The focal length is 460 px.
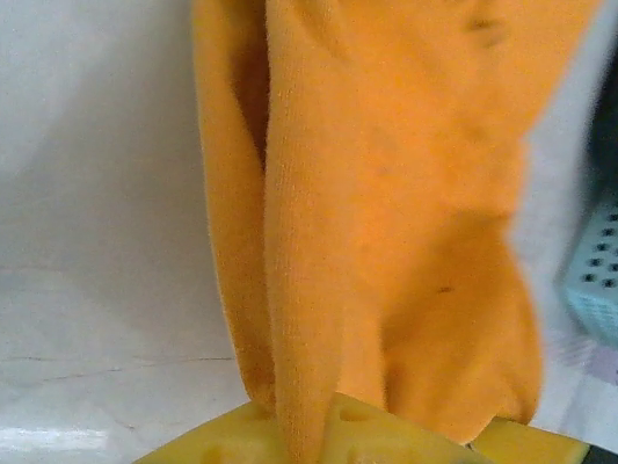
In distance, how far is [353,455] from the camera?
68 mm

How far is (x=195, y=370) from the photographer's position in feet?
0.53

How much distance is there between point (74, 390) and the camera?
13.2cm

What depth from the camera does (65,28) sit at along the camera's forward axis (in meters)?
0.11

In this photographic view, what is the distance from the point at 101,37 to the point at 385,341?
6.10 inches

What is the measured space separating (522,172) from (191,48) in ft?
0.74

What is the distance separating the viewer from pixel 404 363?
0.20 metres

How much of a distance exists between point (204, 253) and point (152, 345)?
34 millimetres

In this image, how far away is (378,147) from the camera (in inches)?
7.65

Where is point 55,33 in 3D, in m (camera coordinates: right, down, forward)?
(-0.061, -0.048, 0.109)

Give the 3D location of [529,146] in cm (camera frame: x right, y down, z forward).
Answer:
(14.4, -5.6, 30.1)

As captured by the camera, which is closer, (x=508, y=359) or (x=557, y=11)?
(x=508, y=359)

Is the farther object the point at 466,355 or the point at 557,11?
the point at 557,11

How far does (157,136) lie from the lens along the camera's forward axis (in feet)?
0.43

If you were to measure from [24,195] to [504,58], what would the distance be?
23.6 centimetres

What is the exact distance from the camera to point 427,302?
212 millimetres

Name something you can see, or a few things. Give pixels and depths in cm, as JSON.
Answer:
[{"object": "cloth", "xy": [402, 198], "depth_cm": 21.0}]

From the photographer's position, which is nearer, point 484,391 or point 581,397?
point 484,391
